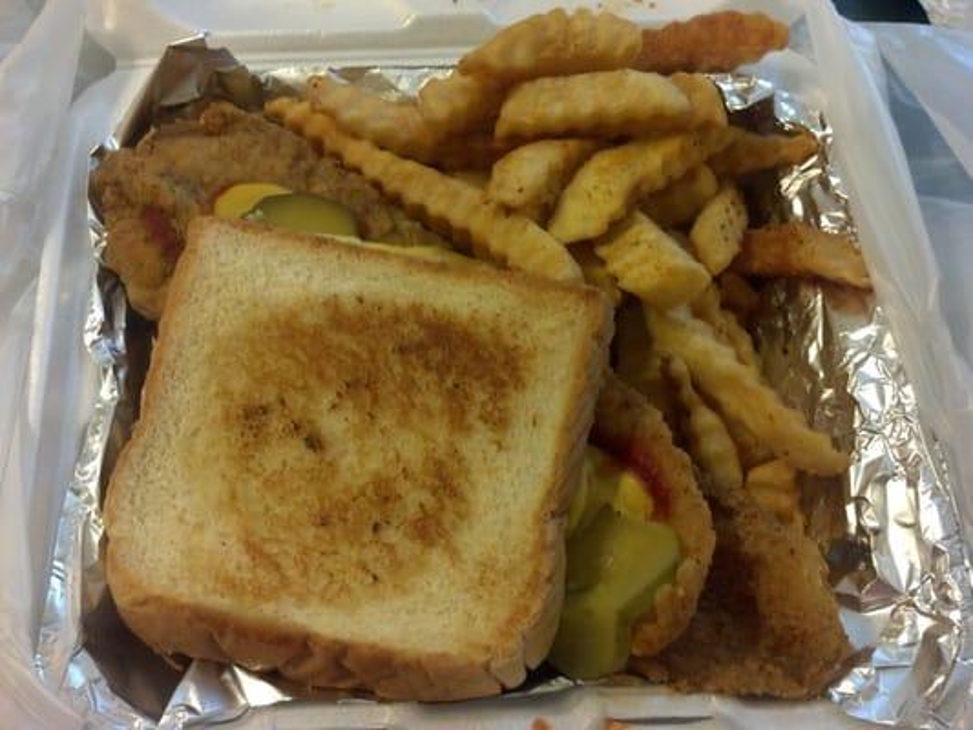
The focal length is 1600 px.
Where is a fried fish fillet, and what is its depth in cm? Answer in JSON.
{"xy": [199, 176], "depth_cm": 43.1}
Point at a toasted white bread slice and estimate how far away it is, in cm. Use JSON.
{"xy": [355, 464], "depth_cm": 37.8}
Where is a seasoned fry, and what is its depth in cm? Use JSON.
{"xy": [437, 198], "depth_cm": 41.9}
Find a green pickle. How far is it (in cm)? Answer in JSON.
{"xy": [610, 590], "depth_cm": 37.3}
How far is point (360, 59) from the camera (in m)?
0.482
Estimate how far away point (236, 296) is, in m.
0.401
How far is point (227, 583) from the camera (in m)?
0.367
